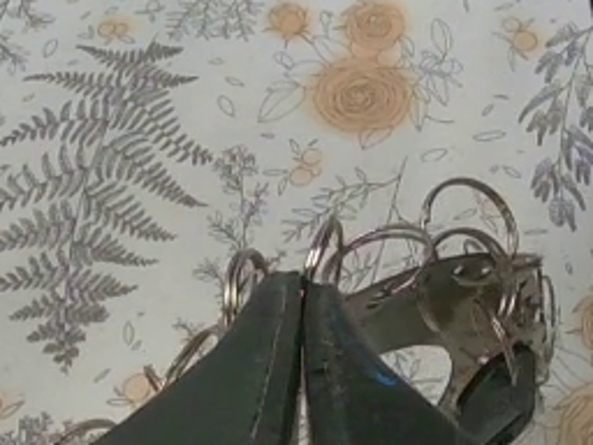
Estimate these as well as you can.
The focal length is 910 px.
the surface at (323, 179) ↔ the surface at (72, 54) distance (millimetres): 135
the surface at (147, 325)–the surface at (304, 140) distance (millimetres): 100
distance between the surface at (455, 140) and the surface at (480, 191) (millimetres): 26
